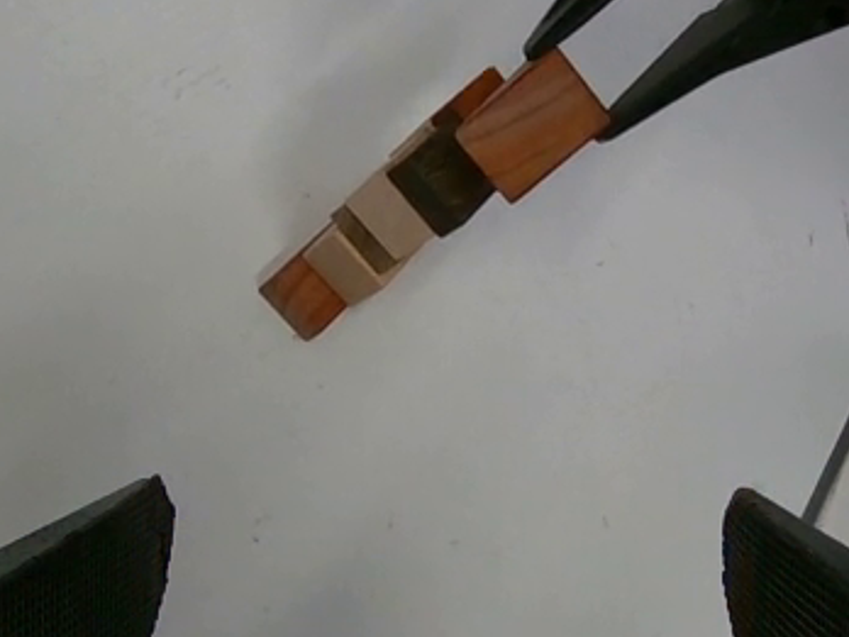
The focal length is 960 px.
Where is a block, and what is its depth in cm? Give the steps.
Position in the image: (545, 113)
Edge pixels: (481, 166), (584, 81)
Size in the image = sqrt((584 - 481)^2 + (166 - 81)^2) = 134 px
True size: about 4.1 cm
Distance from the camera = focal length * true size / size in the image = 960 * 4.1 / 134 = 29.4 cm
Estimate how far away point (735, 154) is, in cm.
59.7
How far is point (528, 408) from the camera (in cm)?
46.0
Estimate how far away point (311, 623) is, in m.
0.374
